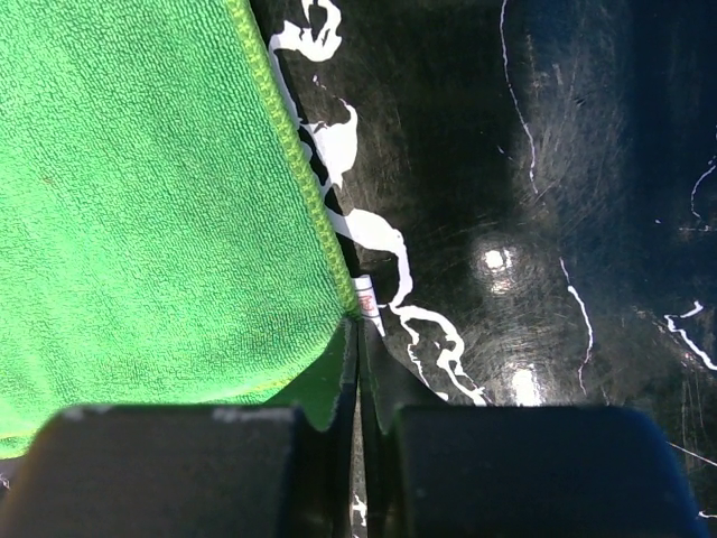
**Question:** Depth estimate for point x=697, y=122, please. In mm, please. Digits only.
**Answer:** 111

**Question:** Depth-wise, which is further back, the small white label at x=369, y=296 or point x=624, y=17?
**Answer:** small white label at x=369, y=296

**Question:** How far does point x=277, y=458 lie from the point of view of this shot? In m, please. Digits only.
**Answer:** 0.039

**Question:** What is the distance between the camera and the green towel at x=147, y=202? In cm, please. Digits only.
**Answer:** 14.0

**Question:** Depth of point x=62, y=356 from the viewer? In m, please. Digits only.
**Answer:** 0.175

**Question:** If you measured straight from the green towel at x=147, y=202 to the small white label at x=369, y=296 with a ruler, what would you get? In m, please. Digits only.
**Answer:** 0.078

